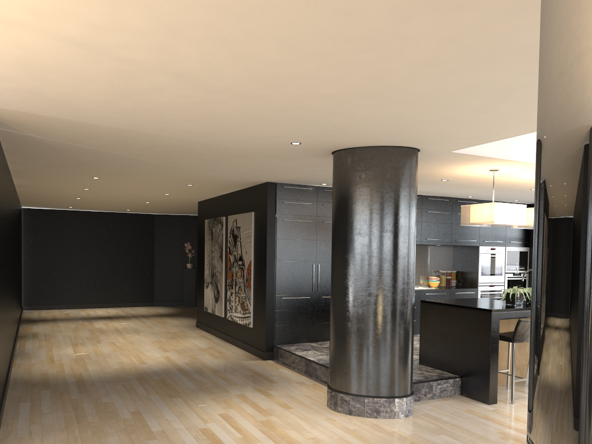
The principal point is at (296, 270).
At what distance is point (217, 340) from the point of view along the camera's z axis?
949 cm

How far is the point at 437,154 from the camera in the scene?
543 centimetres

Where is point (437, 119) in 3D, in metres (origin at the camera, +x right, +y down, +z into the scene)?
(1.12, -1.20, 4.06)

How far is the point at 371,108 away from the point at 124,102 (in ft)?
5.93

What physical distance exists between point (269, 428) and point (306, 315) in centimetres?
342

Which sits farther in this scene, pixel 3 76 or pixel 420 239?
pixel 420 239

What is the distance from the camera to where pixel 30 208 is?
44.6 feet

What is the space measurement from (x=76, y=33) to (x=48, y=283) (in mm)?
12727

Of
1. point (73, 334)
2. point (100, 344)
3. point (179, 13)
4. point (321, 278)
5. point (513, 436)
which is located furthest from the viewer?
point (73, 334)

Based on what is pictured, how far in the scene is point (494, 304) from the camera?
6.19m

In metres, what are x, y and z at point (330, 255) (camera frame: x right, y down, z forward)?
(0.56, -0.24, 8.28)

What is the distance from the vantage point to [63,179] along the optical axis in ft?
25.9

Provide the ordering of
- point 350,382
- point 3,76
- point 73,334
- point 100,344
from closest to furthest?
1. point 3,76
2. point 350,382
3. point 100,344
4. point 73,334

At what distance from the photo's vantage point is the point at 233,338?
357 inches

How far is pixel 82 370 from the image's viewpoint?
6.98m

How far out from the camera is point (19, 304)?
11504 mm

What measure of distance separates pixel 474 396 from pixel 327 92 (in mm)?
4059

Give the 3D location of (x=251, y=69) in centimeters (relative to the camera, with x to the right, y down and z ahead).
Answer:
(-26, -118, 299)

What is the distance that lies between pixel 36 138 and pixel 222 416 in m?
3.30

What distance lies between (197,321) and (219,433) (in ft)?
21.8

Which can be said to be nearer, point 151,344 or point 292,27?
point 292,27

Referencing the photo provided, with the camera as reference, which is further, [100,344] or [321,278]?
[100,344]

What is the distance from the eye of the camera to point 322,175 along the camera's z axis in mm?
7056
